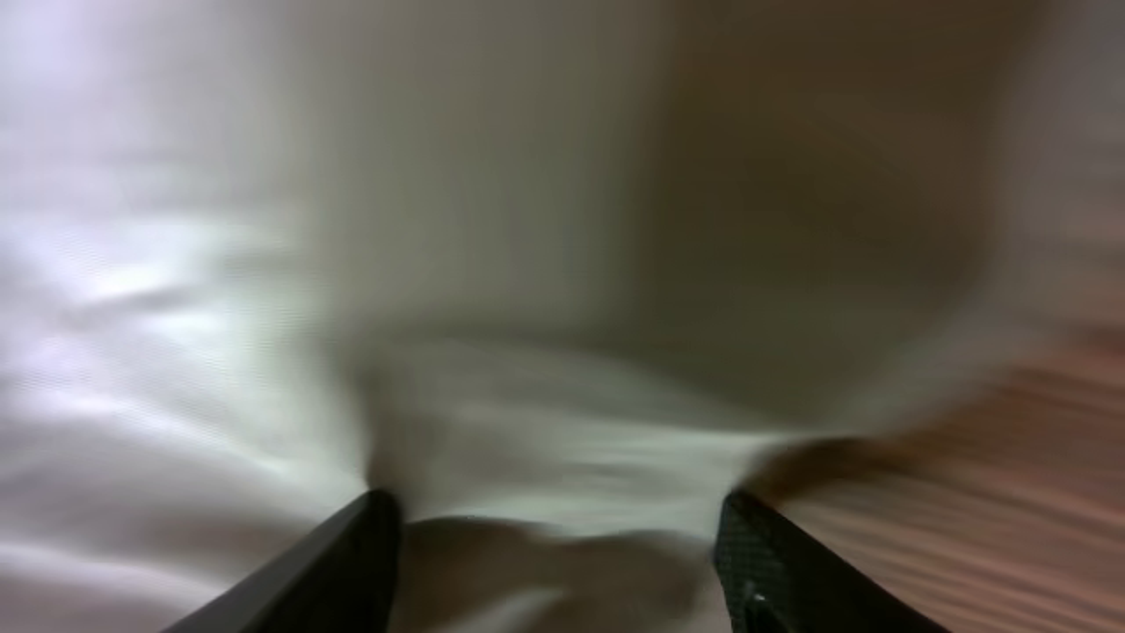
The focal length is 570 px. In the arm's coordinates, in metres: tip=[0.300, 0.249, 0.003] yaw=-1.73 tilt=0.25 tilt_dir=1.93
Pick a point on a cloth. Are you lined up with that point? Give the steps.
Cloth: at (498, 255)
Where the gripper would land: (566, 487)
Error right in the image ≈ -0.012 m
Error up in the image ≈ 0.042 m
Image right, in the arm's axes = (cos(yaw), sin(yaw)) = (cos(-1.73), sin(-1.73)) = (-0.159, -0.987)
Image up, in the arm's axes = (-sin(yaw), cos(yaw)) = (0.987, -0.159)
Move = error right × image right + error up × image up = -0.012 × (-0.159, -0.987) + 0.042 × (0.987, -0.159) = (0.043, 0.005) m
New position = tip + move = (0.300, 0.249) + (0.043, 0.005) = (0.343, 0.254) m
Distance to move = √(0.043² + 0.005²) = 0.043 m
Lined up (within 0.02 m)? 0.043 ≥ 0.02, so no
